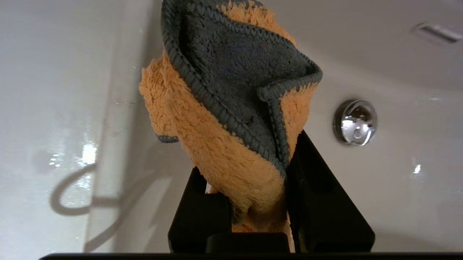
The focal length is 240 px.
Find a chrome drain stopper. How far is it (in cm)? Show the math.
Position in the image: (355, 122)
Opposite edges: (355, 98), (355, 145)
Apparent size = 145 - 98 = 47 px
Real size ≈ 6.5 cm
Distance = focal length · real size / apparent size = 240 · 6.5 / 47 = 33.2 cm
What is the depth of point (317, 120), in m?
0.308
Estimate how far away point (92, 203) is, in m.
0.198
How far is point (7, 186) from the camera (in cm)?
18.1
